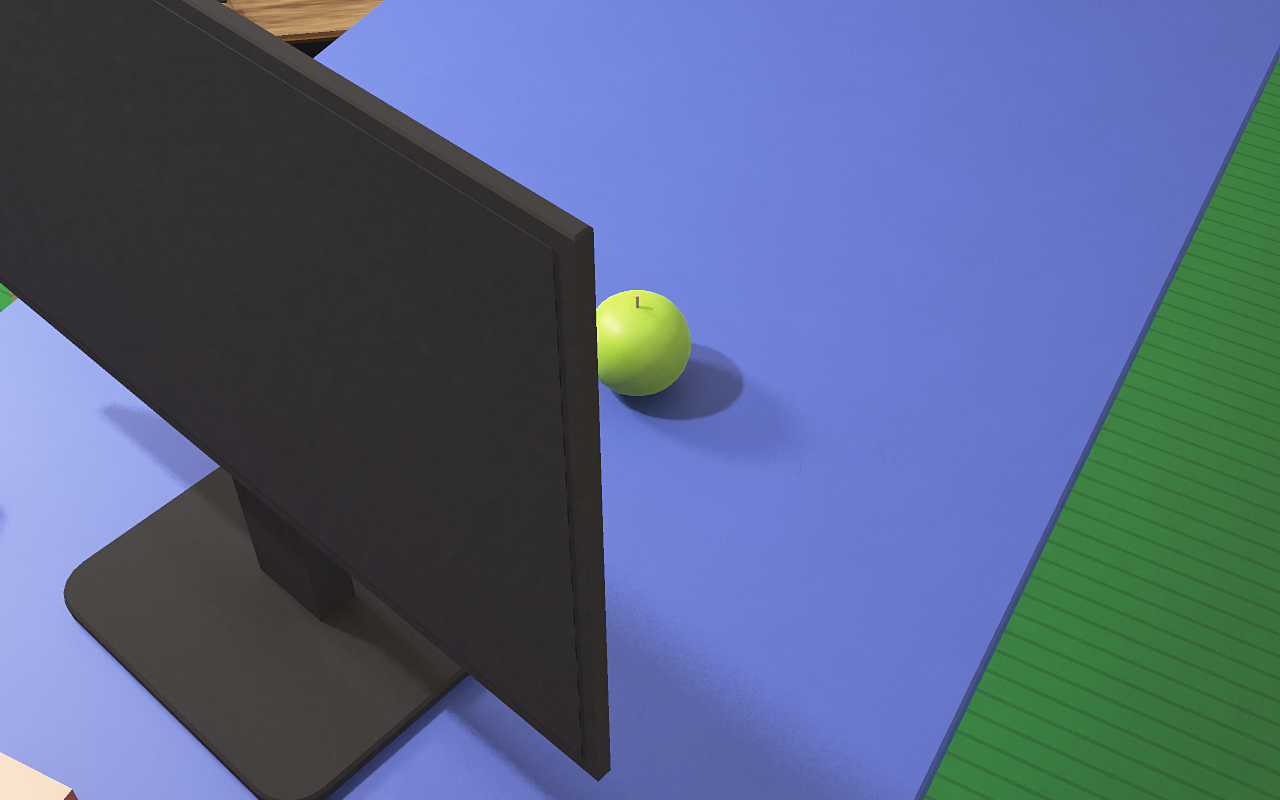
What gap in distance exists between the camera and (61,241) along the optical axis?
0.758 metres

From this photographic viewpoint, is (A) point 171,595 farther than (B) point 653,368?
No

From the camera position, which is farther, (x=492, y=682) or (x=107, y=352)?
(x=107, y=352)

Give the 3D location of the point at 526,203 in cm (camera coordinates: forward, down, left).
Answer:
(44.4, -5.8, 3.3)

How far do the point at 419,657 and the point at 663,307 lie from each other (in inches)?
10.60

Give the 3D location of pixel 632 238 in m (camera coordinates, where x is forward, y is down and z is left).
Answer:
(1.088, -0.116, 0.005)

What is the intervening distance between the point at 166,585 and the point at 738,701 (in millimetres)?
333

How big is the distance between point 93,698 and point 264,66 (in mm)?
459

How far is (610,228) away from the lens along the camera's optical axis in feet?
3.593

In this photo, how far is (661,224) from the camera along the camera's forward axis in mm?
1098

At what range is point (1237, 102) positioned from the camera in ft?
3.929

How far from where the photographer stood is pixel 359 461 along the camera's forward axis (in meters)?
0.644

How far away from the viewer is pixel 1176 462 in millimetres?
2095

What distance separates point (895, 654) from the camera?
2.778ft

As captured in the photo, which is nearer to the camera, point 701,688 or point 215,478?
point 701,688

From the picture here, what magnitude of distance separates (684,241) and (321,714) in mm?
443

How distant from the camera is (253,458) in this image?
74.0cm
